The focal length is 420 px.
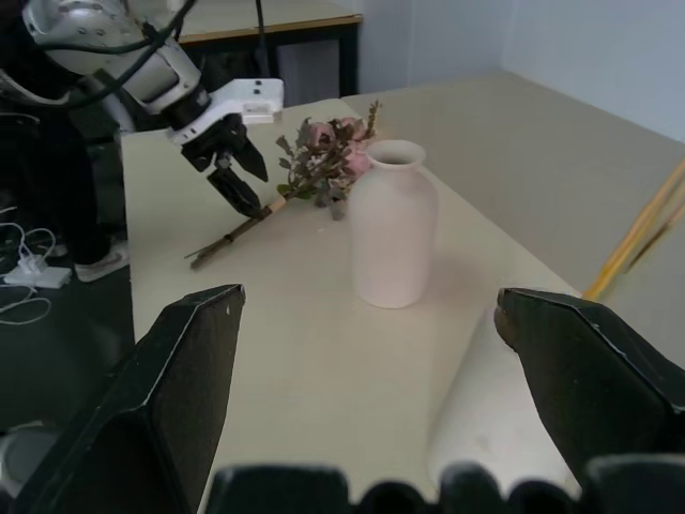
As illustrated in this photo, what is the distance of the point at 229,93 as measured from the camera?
40.0cm

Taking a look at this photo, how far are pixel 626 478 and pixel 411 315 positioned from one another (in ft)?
1.11

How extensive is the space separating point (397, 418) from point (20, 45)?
0.39m

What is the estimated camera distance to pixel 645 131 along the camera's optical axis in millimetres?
693

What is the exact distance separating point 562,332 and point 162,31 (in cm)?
36.7

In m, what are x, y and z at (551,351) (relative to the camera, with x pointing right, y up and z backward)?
(0.042, -0.019, -0.082)

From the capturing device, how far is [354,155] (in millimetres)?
510

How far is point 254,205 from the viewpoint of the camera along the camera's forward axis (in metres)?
0.46

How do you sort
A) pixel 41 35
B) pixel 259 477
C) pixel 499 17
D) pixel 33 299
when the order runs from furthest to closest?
pixel 33 299, pixel 499 17, pixel 41 35, pixel 259 477

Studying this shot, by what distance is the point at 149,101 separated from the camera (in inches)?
14.44

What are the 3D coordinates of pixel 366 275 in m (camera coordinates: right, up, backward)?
(0.027, -0.017, -0.377)

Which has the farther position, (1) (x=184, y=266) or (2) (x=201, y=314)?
(1) (x=184, y=266)

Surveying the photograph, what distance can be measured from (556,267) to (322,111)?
49.1 cm

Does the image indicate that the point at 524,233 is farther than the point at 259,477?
Yes

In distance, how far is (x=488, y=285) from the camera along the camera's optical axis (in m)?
0.41

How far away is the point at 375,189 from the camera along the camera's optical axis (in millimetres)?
324

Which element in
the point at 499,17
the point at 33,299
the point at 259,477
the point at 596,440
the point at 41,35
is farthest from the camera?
the point at 33,299

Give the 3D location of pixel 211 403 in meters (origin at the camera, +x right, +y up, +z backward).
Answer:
(-0.023, -0.027, -0.078)

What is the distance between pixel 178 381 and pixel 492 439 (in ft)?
0.63

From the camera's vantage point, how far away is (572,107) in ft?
2.54

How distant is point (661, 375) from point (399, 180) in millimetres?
266

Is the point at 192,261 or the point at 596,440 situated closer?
the point at 596,440

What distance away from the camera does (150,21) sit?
33.0 centimetres
